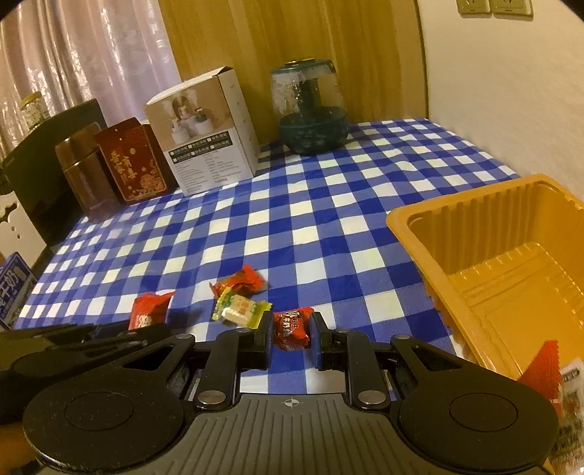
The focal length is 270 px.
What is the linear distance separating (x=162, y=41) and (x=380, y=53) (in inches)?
44.46

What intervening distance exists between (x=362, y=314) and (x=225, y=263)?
0.519 feet

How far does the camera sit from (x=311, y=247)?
28.0 centimetres

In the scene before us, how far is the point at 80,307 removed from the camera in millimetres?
284

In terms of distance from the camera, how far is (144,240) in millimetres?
372

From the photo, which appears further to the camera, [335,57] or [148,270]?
[335,57]

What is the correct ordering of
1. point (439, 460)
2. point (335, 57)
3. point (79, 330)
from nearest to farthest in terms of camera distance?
point (439, 460), point (79, 330), point (335, 57)

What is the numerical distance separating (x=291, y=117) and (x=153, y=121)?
0.225 metres

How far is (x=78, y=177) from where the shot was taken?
408 millimetres

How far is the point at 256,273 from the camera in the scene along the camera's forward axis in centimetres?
25.3

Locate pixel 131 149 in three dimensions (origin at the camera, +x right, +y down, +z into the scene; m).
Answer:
(-0.289, -0.188, 0.411)

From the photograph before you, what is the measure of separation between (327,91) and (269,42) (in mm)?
169

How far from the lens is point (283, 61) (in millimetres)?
430

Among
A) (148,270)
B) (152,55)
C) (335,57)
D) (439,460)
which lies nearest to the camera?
(439,460)

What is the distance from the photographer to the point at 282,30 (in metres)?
0.388

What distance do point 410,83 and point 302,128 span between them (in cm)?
29.6

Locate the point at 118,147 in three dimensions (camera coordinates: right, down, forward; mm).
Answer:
(-317, -195, 403)

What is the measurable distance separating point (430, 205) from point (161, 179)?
0.454m

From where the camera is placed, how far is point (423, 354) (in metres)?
0.077

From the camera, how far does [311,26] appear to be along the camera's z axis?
1.268ft

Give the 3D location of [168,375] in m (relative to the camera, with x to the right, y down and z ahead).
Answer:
(-0.033, 0.033, 0.063)

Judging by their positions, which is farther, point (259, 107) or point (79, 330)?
point (259, 107)

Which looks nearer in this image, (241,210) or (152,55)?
(241,210)
